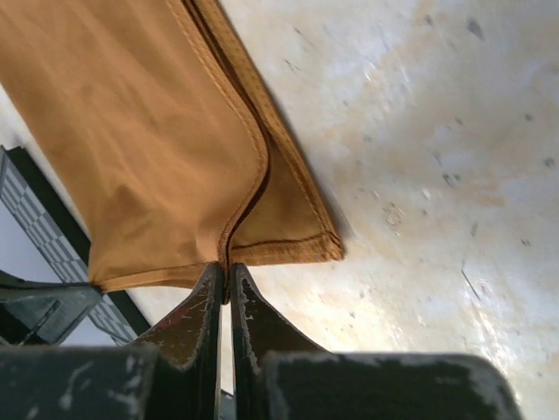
Query: the camera and the spot at pixel (73, 258) less than 970 mm apart?
(A) No (B) Yes
Result: (B) Yes
Query: the camera and the spot at pixel (300, 222) less than 130 mm apart?
(A) No (B) Yes
Result: (A) No
Query: the camera and the spot at pixel (539, 93) less than 200 mm apart?
(A) No (B) Yes
Result: (B) Yes
Query: the camera and the spot at pixel (78, 336) less than 430 mm apart?
(A) Yes (B) No
Result: (B) No
Query: the camera and the spot at pixel (100, 338) less than 1000 mm apart?
(A) Yes (B) No
Result: (A) Yes
